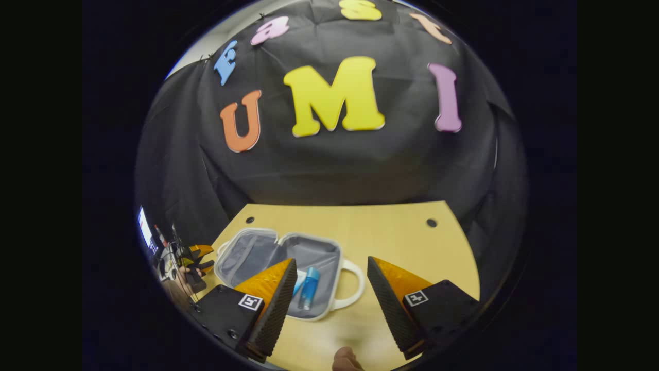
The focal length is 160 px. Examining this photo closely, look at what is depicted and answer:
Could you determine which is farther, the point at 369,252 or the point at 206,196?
the point at 206,196

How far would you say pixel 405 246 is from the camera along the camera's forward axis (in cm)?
45.6

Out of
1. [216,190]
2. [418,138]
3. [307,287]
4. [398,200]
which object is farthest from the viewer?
[216,190]

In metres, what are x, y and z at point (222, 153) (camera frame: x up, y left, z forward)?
(0.285, 0.604, 0.677)

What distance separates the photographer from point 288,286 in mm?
103

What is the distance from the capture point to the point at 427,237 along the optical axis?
1.510ft

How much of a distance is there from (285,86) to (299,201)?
614 mm

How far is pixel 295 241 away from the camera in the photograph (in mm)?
517

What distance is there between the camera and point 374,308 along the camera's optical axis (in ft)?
0.939

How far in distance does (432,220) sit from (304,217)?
54.9 cm

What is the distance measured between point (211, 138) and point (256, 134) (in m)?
0.380

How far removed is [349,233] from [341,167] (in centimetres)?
28.8

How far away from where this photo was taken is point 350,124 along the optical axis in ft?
1.596

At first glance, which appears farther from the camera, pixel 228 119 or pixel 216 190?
pixel 216 190

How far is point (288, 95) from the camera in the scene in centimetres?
44.8

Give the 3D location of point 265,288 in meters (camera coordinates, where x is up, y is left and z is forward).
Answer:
(-0.073, 0.046, 0.084)

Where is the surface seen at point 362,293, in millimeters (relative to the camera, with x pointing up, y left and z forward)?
(-297, -90, 340)

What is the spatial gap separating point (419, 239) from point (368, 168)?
359 millimetres

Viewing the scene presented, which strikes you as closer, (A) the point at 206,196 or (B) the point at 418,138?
(B) the point at 418,138

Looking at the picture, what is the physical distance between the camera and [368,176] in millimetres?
600

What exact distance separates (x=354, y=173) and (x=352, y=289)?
470 mm

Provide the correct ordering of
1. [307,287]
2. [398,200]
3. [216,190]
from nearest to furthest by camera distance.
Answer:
1. [307,287]
2. [398,200]
3. [216,190]

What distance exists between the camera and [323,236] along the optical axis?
0.560 metres
